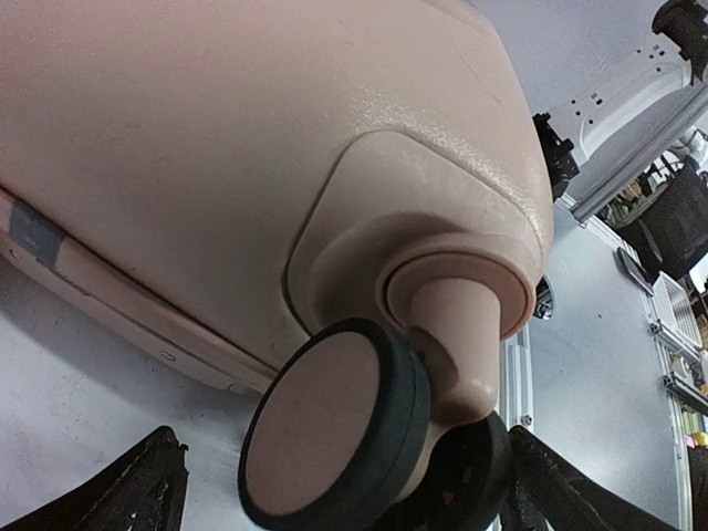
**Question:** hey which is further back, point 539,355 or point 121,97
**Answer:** point 539,355

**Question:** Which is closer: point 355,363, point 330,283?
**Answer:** point 355,363

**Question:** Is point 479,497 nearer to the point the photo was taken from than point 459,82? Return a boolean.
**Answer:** true

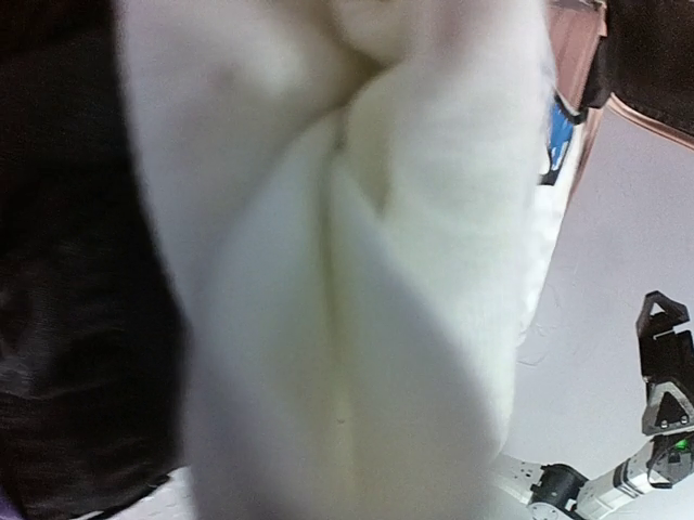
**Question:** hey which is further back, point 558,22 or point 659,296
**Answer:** point 659,296

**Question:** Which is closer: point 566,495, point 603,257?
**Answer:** point 566,495

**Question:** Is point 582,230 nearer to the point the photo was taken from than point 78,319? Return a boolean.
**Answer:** false

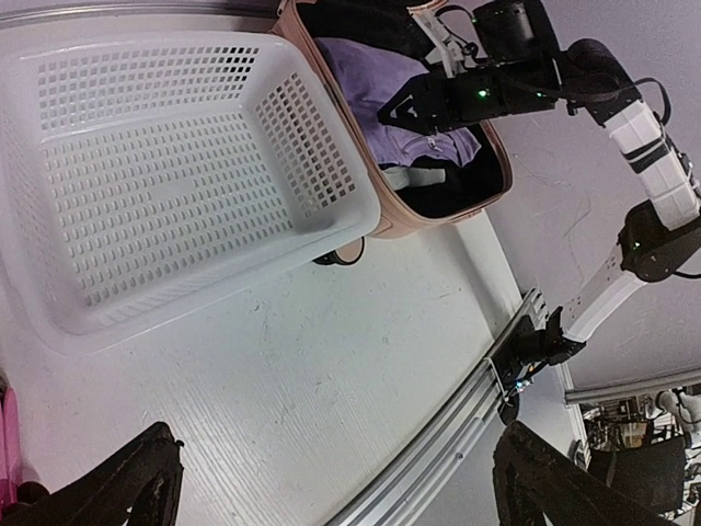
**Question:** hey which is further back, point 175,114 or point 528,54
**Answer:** point 175,114

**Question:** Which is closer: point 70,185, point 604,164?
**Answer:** point 70,185

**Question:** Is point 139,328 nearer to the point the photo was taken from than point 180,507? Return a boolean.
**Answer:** true

